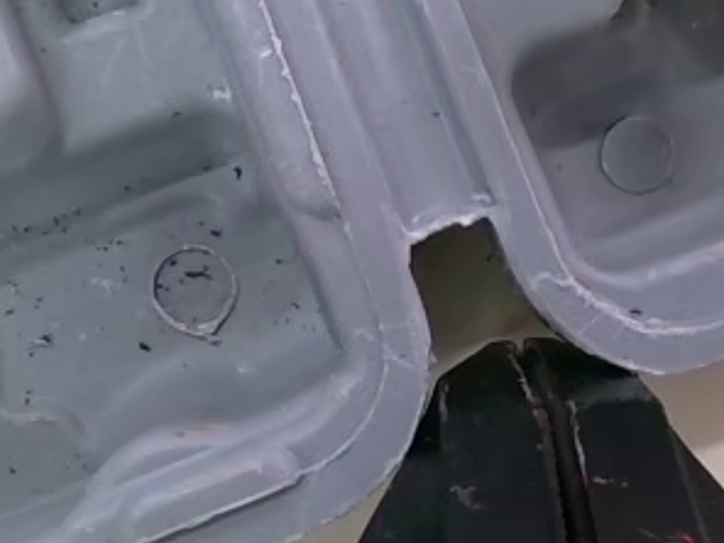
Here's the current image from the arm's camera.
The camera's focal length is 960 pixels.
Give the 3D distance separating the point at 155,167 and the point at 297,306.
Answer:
1.8 cm
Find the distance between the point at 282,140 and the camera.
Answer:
8.1 cm
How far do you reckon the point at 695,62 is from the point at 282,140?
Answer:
4.3 cm
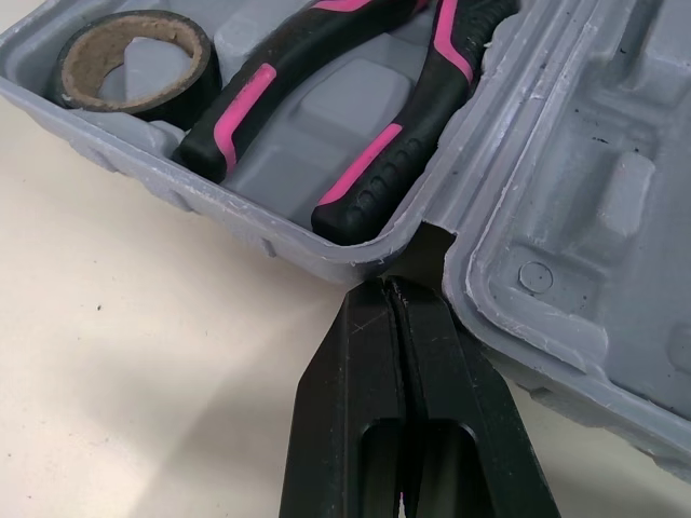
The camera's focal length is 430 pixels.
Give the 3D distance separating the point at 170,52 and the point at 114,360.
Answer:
9.0 cm
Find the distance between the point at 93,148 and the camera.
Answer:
10.3 cm
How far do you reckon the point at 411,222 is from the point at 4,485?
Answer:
9.9 cm
